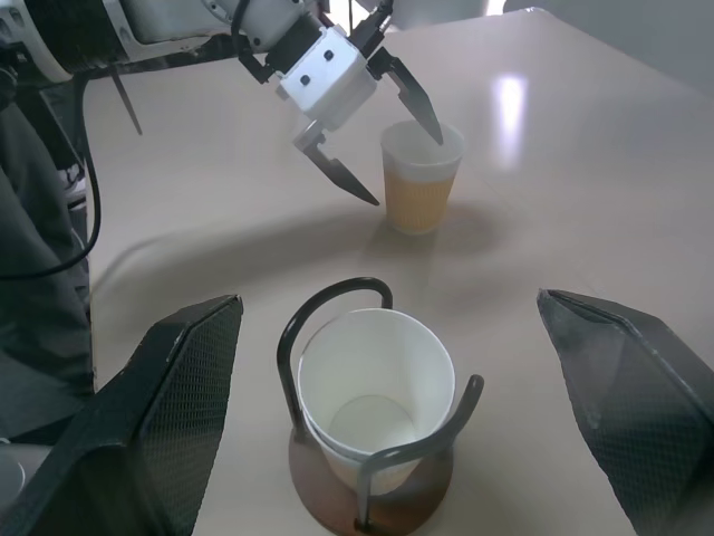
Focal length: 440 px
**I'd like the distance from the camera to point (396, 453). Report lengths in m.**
0.185 m

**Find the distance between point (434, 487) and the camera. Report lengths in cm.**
26.6 cm

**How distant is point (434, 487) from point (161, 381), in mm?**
247 mm

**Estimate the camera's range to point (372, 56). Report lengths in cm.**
30.5 cm

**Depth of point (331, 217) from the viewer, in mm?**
438 mm

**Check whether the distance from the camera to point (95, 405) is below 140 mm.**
Yes

